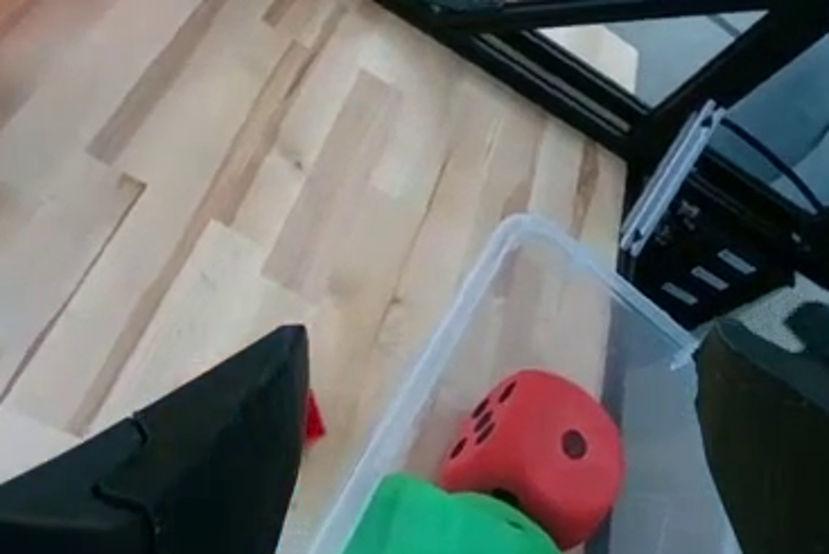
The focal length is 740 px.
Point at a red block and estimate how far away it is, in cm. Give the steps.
Location: (534, 455)
Edge pixels: (470, 415), (616, 490)
Apparent span = sqrt((616 - 470)^2 + (490 - 415)^2) = 164 px
Actual span: about 9.6 cm
Distance from the camera = focal length * actual span / apparent span = 740 * 9.6 / 164 = 43.3 cm
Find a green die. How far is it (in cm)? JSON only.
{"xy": [455, 546], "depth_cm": 29.6}
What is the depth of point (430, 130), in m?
0.609
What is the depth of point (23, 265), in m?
0.403
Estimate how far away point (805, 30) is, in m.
0.573
